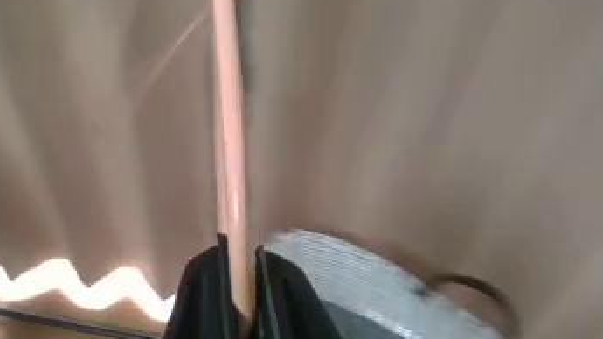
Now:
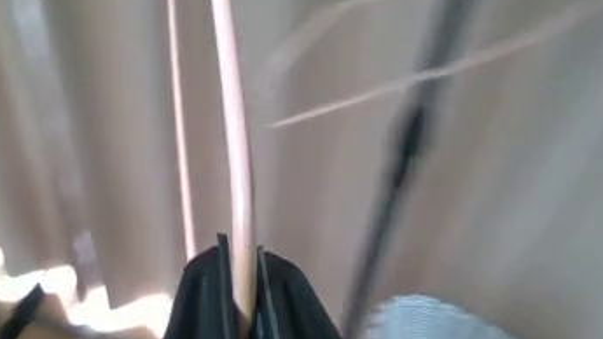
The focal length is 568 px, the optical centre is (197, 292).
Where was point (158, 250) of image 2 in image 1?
[47, 215]
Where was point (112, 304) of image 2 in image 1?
[11, 275]
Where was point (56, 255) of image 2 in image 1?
out of view
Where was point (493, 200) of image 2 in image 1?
[364, 124]
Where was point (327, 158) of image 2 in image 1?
[189, 100]
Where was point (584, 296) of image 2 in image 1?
[470, 208]
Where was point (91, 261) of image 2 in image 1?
out of view
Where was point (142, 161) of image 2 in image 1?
[0, 125]
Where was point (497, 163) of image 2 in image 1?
[360, 86]
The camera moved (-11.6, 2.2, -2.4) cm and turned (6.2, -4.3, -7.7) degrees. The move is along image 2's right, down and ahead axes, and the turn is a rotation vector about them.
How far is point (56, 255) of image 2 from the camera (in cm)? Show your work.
Match in image 1: out of view, so can't triangulate
Depth by eye ≈ 121.9 cm
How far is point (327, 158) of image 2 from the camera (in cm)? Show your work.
Match in image 1: (189, 100)
Lens distortion: small
Without the rotation = (189, 100) rotated by (-6.2, 4.3, 7.7) degrees = (252, 169)
Parallax in x = 252 - 327 = -75 px
Pixels from centre = 252 - 197 = 55 px
Depth = (focal length × move right - pixels from centre × move ahead) / parallax = (568 × (-11.6) - 55 × (-2.4)) / (-75) = (-6588.8 - (-132)) / (-75) = -6456.8 / (-75) = 86.1 cm
